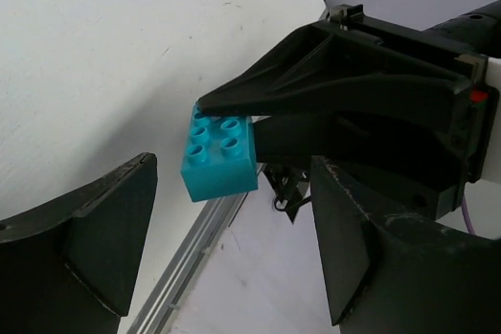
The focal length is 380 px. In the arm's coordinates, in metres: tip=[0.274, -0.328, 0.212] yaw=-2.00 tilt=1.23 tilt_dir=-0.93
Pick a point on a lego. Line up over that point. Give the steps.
Lego: pixel (219, 164)
Spot straight below the gripper: (19, 157)
Gap right in the image: about 0.010 m
Gap up in the image: about -0.001 m
Image right, in the arm's axes = (cos(yaw), sin(yaw)) = (cos(-2.00), sin(-2.00)) = (-0.416, -0.909)
Image up, in the arm's axes = (-sin(yaw), cos(yaw)) = (0.909, -0.416)
Move = gap right * image right + gap up * image up = 0.010 * (-0.416, -0.909) + (-0.001) * (0.909, -0.416) = (-0.005, -0.009) m
New position = tip + move = (0.274, -0.328) + (-0.005, -0.009) = (0.269, -0.337) m
Distance to move = sqrt((-0.005)^2 + (-0.009)^2) = 0.010 m
Lined up before the move (within 0.02 m)? 0.010 < 0.02, so yes
